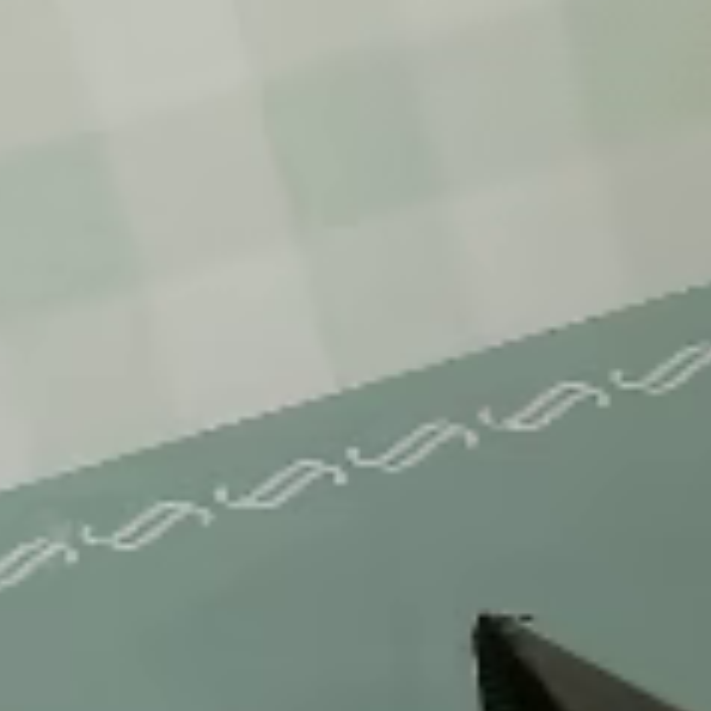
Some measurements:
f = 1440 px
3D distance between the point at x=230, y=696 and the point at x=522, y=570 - 81 millimetres
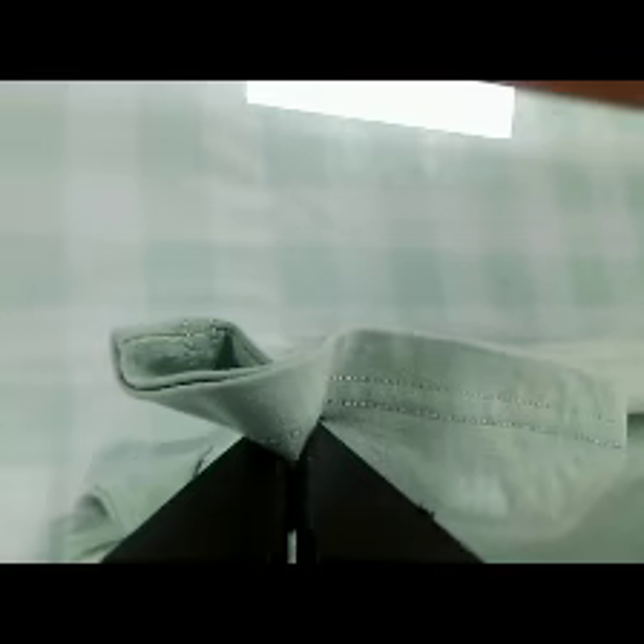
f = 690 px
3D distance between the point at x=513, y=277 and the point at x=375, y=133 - 133 millimetres
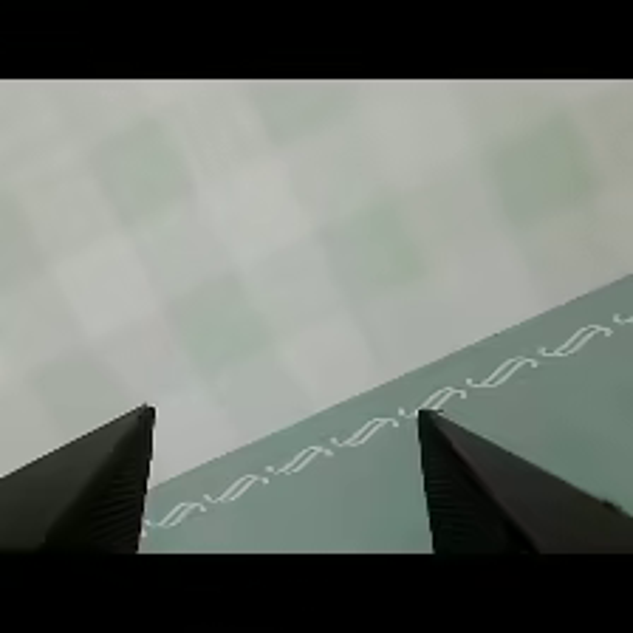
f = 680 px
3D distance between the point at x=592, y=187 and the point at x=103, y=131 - 215 millimetres
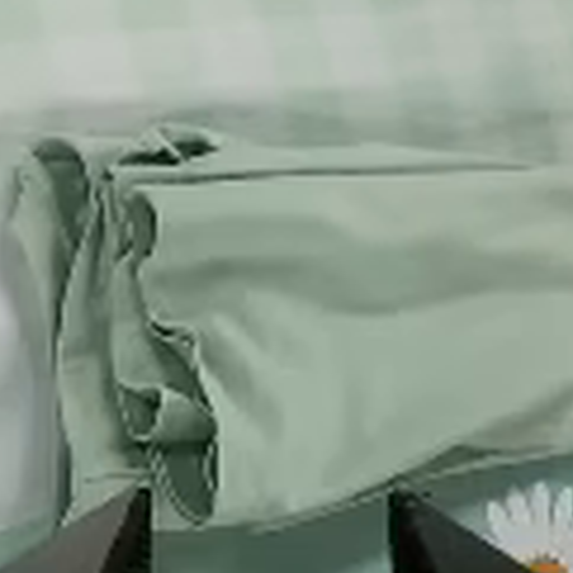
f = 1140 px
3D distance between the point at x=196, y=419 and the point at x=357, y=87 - 207 millimetres
